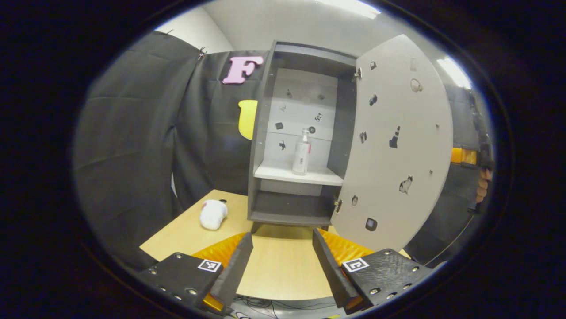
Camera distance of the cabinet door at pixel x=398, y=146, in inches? 9.8
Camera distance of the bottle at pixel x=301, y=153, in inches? 21.3
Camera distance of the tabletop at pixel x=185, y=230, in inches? 18.3
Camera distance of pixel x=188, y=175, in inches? 37.6
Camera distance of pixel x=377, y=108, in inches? 12.7
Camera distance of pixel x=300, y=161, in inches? 21.7
